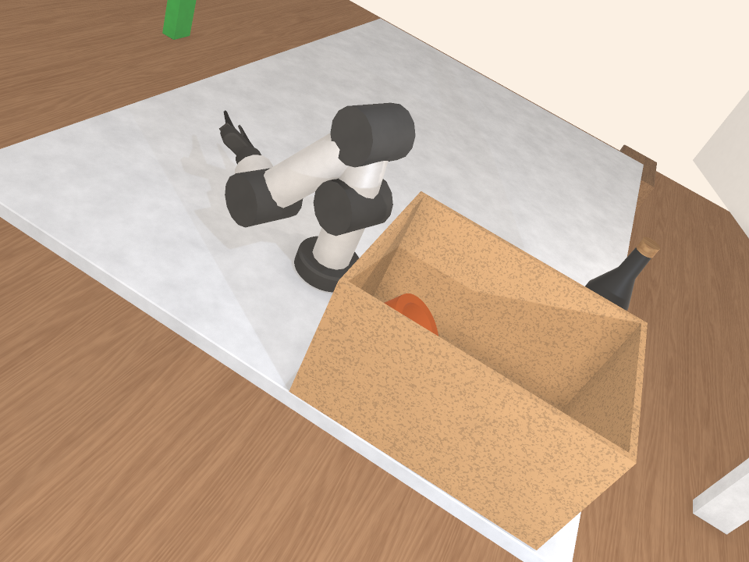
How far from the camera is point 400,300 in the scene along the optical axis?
923mm

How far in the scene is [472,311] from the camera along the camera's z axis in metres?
1.039

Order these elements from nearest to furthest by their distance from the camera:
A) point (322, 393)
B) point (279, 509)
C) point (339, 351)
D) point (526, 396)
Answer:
point (526, 396) → point (339, 351) → point (322, 393) → point (279, 509)

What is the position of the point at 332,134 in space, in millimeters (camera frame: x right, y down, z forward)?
(-63, -221, 934)

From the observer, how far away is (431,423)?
79.6 cm

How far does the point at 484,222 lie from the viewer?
1442mm

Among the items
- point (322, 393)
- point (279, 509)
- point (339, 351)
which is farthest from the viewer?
point (279, 509)

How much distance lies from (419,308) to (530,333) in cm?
19.9

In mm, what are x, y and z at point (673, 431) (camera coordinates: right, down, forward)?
(1264, 635, 2608)

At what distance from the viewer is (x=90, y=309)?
1.977m

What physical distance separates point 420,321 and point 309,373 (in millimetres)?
218

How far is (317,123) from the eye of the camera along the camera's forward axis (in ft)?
4.923

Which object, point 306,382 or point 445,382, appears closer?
point 445,382

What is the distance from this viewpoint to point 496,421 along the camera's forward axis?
2.461ft

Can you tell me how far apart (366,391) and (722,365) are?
2946mm

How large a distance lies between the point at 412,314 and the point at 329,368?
20.4cm

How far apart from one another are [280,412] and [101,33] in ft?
8.221

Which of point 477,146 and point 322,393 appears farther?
point 477,146

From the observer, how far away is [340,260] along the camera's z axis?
1.045 metres

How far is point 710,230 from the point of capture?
4463 millimetres

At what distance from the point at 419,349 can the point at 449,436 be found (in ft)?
0.443

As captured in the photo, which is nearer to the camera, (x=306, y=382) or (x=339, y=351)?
(x=339, y=351)

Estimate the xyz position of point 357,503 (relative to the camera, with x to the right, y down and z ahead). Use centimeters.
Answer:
(-4.9, 65.5, 181.6)
